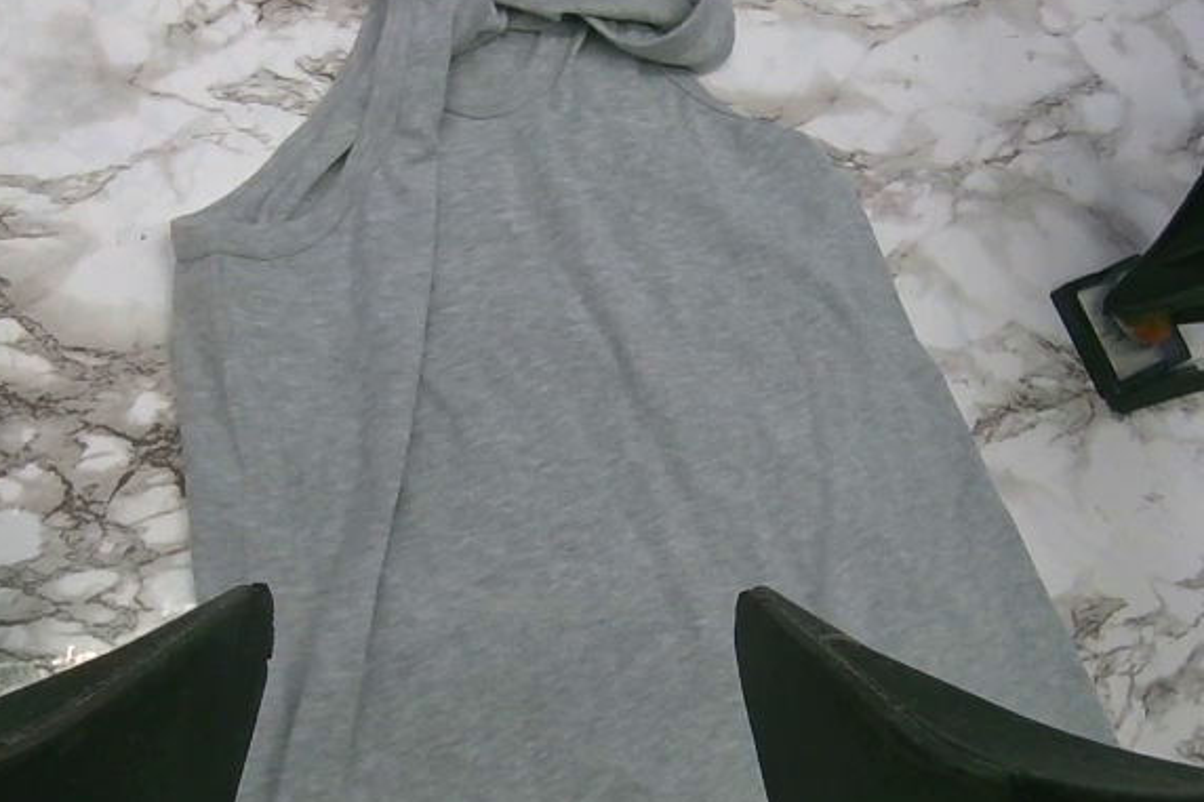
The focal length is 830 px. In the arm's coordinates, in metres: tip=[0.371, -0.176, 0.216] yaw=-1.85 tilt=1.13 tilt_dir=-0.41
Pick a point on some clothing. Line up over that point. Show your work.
Clothing: at (552, 365)
Going straight down, the gripper lands at: (389, 661)
Error right in the picture ≈ 0.069 m
Error up in the picture ≈ 0.134 m
Picture right, in the arm's axes = (cos(yaw), sin(yaw)) = (cos(-1.85), sin(-1.85)) = (-0.276, -0.961)
Picture up, in the arm's axes = (-sin(yaw), cos(yaw)) = (0.961, -0.276)
Move = error right · picture right + error up · picture up = 0.069 · (-0.276, -0.961) + 0.134 · (0.961, -0.276) = (0.110, -0.103) m
New position = tip + move = (0.371, -0.176) + (0.110, -0.103) = (0.481, -0.279) m
Length of the move = √(0.110² + (-0.103)²) = 0.151 m
Lined up before moving (within 0.02 m)? 0.151 ≥ 0.02, so no
